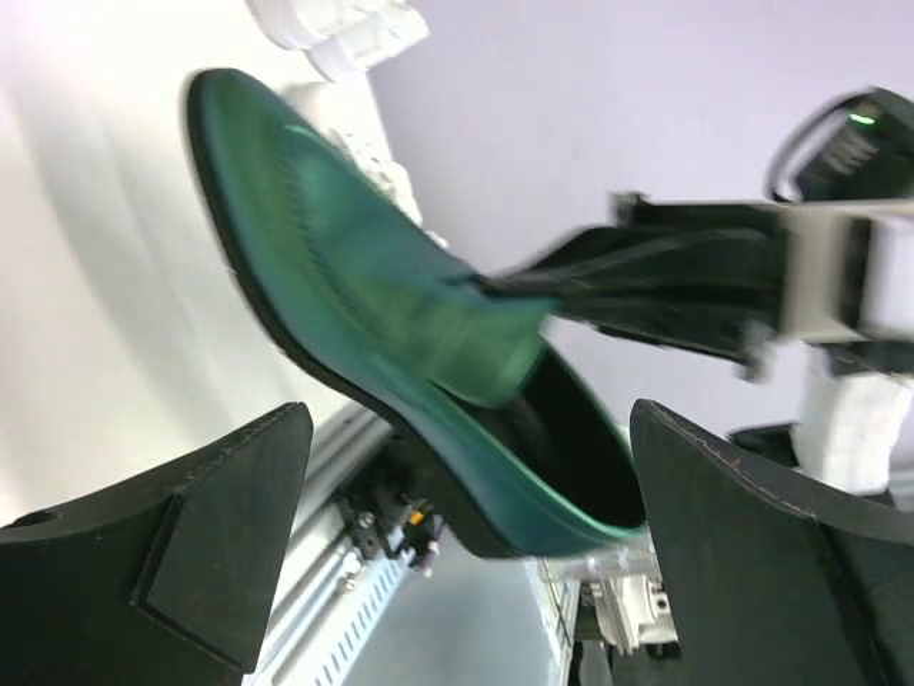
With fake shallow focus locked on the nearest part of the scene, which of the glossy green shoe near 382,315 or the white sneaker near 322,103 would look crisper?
The glossy green shoe

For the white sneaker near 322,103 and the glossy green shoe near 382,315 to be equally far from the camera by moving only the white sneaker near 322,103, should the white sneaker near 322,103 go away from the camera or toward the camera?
Toward the camera

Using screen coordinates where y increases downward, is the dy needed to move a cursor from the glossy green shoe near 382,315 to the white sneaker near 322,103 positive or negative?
Negative

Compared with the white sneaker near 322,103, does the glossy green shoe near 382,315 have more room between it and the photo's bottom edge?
No

